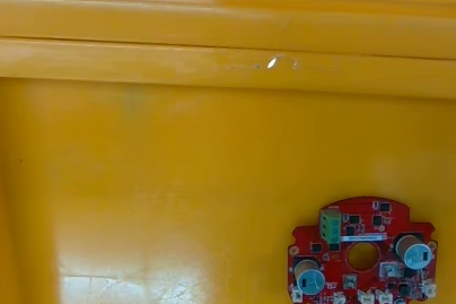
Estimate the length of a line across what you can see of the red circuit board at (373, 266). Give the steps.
Real span: about 9.0 cm
Endpoints: (288, 266), (435, 266)
Span in pixels = 435 - 288 = 147 px
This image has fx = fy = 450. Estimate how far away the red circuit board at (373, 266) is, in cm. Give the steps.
Distance from the camera = focal length * real span / span in pixels = 450 * 9.0 / 147 = 27.6 cm
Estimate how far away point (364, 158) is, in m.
0.25
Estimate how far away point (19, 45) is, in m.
0.17
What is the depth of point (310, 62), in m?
0.17
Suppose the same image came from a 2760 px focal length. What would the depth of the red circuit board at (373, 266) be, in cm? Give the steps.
Distance from the camera = focal length * real span / span in pixels = 2760 * 9.0 / 147 = 169.0 cm
